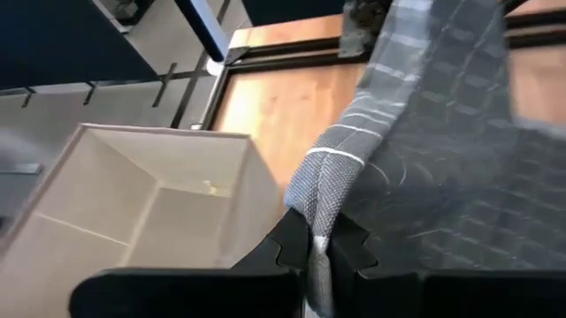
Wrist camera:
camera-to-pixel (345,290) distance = 7 centimetres
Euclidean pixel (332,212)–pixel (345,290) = 2 centimetres
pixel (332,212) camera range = 8 centimetres
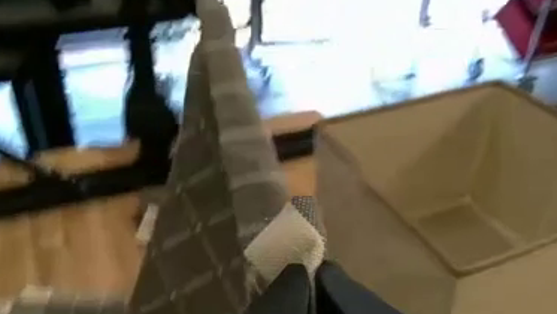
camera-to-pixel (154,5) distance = 43 centimetres
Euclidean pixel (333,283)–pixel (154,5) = 39 centimetres
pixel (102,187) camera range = 68 centimetres
